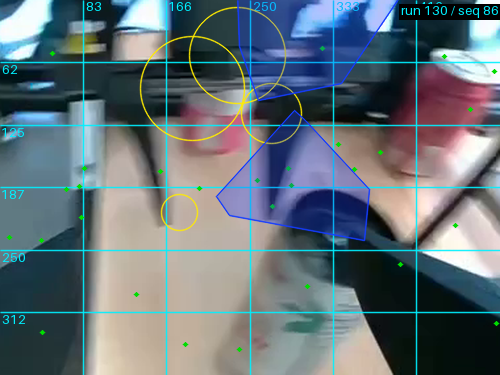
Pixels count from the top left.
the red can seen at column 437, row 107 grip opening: 6.9 cm
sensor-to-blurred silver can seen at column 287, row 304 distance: 19.7 cm
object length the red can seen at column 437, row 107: 12.5 cm
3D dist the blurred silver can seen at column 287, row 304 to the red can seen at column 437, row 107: 29.4 cm
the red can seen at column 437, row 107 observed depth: 39.2 cm
